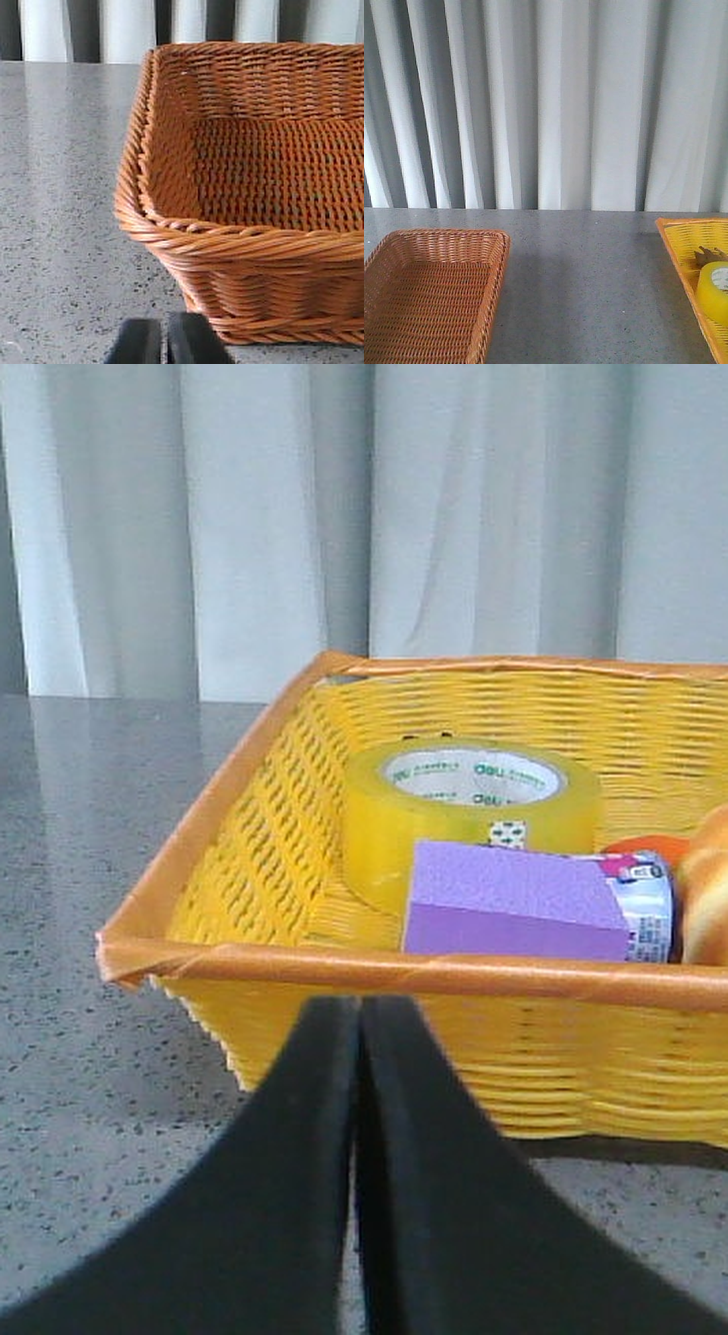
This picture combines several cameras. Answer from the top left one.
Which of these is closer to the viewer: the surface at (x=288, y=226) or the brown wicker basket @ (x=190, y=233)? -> The brown wicker basket @ (x=190, y=233), I think.
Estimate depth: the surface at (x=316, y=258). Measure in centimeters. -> About 26.0 centimeters.
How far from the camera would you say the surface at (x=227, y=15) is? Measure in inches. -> Around 30.4 inches.
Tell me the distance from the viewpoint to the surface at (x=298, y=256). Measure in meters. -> It's roughly 0.260 meters from the lens.
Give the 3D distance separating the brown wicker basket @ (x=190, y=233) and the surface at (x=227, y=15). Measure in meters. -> The distance is about 0.549 meters.
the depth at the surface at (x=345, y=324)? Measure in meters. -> Estimated at 0.301 meters.
